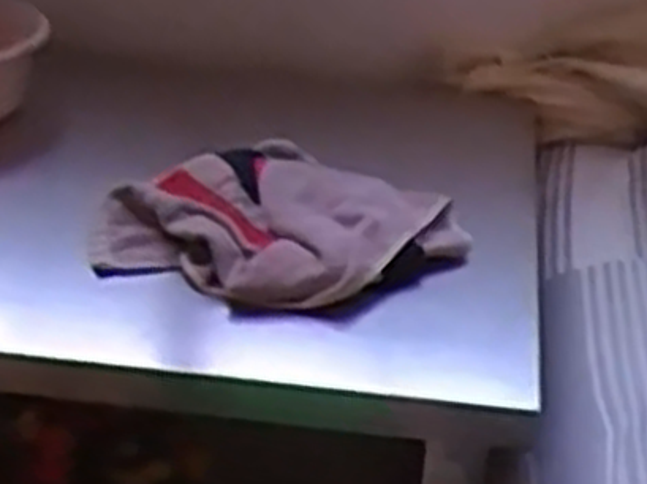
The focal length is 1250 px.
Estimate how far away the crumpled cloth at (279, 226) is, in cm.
109.3
